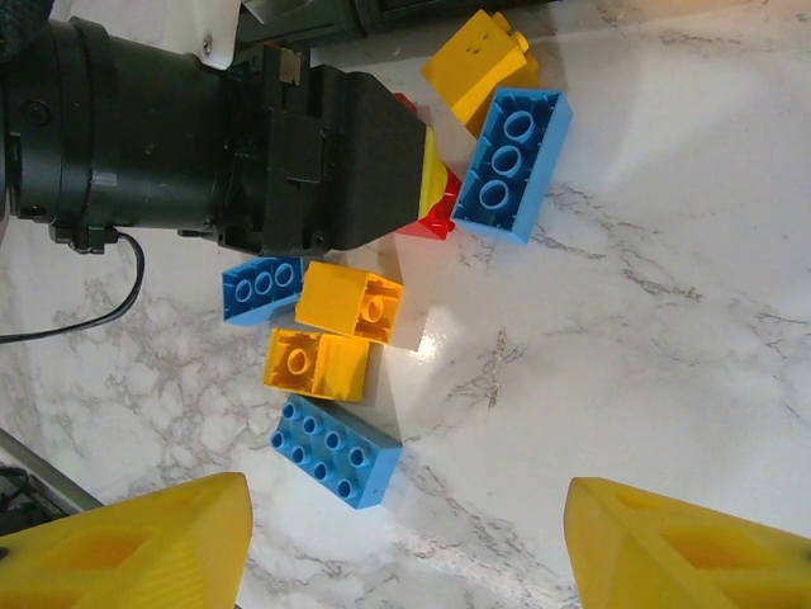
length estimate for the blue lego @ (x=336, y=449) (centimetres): 6.3
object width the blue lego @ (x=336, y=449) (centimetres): 3.6
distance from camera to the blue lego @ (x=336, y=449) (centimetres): 23.2
